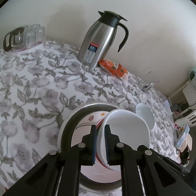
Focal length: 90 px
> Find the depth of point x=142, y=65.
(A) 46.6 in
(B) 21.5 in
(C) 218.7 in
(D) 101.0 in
B
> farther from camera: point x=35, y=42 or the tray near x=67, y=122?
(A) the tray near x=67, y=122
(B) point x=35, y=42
B
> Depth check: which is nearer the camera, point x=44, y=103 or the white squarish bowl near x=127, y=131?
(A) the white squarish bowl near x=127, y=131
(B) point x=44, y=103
A
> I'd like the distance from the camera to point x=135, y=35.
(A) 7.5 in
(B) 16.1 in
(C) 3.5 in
B
